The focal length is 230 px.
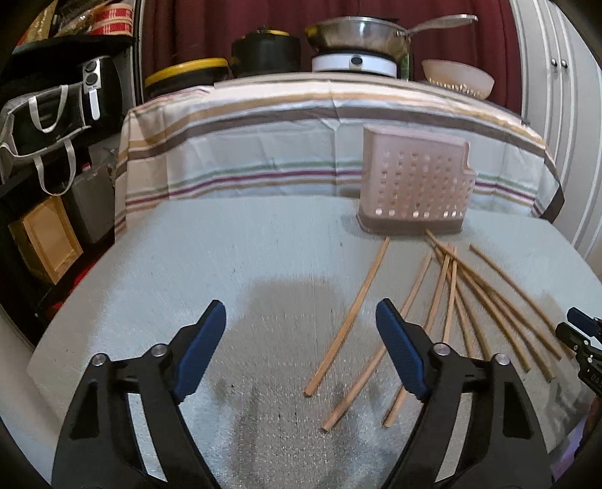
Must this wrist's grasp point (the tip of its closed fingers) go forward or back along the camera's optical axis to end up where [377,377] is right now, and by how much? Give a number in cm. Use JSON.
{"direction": "forward", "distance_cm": 2.7}

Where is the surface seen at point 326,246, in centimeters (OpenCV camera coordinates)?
(3.2, 0.5, 30.2)

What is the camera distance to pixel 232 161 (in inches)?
20.12

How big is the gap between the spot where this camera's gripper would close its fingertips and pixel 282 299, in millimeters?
104

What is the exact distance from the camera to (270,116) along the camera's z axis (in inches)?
17.42

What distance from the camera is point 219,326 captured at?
10.1cm

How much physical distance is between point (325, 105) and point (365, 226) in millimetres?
275

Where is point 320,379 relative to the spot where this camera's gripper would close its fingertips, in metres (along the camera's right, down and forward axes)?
(0.015, 0.071, 0.027)

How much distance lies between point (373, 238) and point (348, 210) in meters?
0.083

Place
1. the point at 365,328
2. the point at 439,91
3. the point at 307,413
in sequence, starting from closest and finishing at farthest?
the point at 307,413, the point at 365,328, the point at 439,91

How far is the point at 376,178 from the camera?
0.286m

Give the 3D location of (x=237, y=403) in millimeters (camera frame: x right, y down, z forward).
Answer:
(-48, 122, 141)

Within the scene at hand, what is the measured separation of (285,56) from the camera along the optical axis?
517 mm

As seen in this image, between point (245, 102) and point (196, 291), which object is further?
point (245, 102)

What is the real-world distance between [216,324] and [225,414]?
98mm

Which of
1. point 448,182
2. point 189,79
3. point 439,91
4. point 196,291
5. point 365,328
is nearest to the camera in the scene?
point 365,328

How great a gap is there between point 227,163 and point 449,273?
50.5 centimetres

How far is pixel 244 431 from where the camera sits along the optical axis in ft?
0.400

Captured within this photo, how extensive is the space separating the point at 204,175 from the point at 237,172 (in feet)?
0.284

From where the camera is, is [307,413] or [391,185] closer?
[307,413]

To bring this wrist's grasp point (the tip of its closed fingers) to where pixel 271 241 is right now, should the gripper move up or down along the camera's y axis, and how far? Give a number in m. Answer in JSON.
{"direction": "up", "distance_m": 0.037}

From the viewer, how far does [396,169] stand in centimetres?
27.3

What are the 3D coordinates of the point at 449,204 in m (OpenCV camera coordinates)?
(0.227, -0.060, 0.302)

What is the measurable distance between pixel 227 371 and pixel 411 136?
12.59 inches

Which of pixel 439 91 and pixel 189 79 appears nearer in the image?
pixel 439 91

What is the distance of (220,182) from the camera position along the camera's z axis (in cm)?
54.2

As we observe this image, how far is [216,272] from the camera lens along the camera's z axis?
0.266 meters
